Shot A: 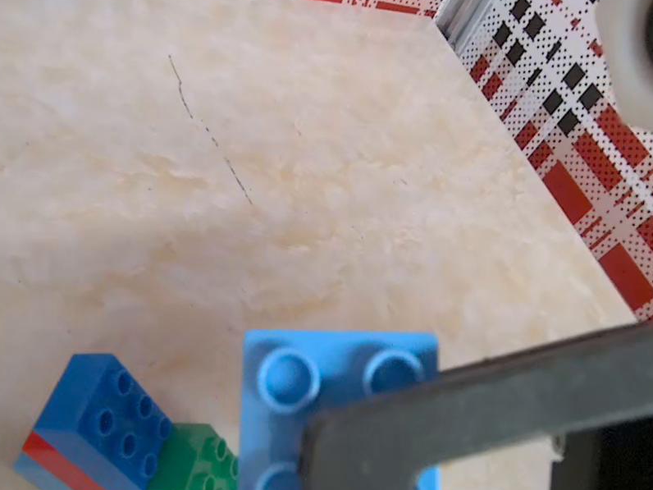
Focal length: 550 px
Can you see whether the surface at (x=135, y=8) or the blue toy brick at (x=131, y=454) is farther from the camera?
surface at (x=135, y=8)
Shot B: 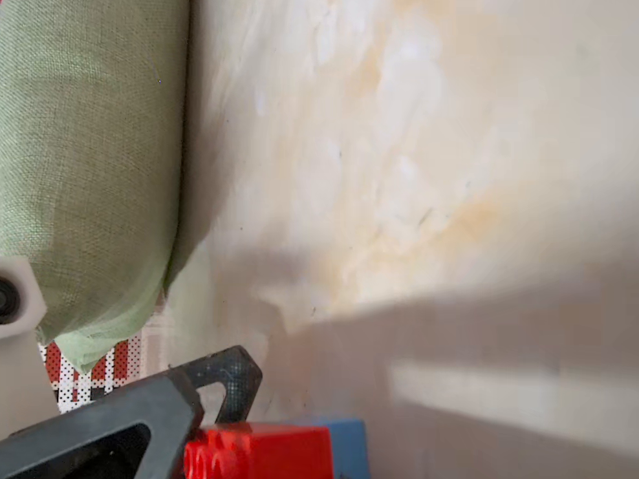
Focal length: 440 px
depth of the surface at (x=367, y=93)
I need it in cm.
13.2
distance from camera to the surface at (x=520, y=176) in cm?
8.4
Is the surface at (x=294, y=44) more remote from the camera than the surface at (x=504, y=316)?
yes
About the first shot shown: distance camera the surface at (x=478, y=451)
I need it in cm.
6.9
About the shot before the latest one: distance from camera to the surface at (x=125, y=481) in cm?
21.2
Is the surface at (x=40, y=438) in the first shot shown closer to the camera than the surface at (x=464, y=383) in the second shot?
no
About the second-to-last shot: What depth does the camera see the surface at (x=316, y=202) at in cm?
43.5
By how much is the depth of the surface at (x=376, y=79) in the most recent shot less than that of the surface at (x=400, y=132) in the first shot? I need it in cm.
41.0
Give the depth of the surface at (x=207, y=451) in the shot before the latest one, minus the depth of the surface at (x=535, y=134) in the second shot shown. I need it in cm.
14.5
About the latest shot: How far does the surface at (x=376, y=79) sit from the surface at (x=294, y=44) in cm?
6.7
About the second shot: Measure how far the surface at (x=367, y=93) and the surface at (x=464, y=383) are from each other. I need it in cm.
8.0
